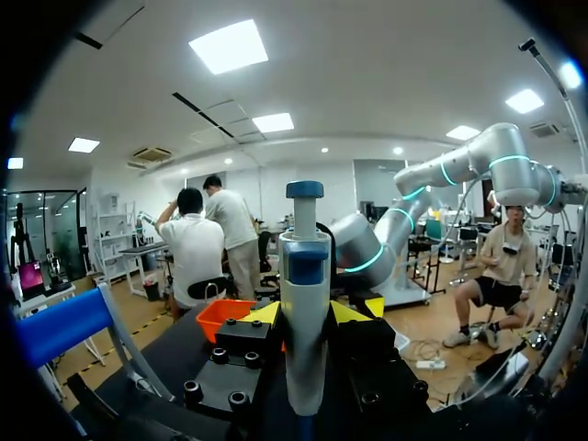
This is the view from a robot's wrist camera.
Prompt: Tell me how far it is between point (278, 186) and point (335, 184).
A. 1.57 meters
B. 0.78 meters
Response: A

Prompt: Tell me how far it is between point (299, 131) and point (178, 112).
A. 2.24 meters
B. 6.49 meters
C. 3.81 meters
D. 11.06 meters
Response: A

Prompt: Tell me how far it is between point (160, 186) and point (342, 105).
A. 2.40 meters
B. 5.28 meters
Response: B

Prompt: Depth to point (160, 186), please.
A. 8.80 meters
B. 2.35 meters
C. 4.54 meters
D. 1.21 meters
Response: C

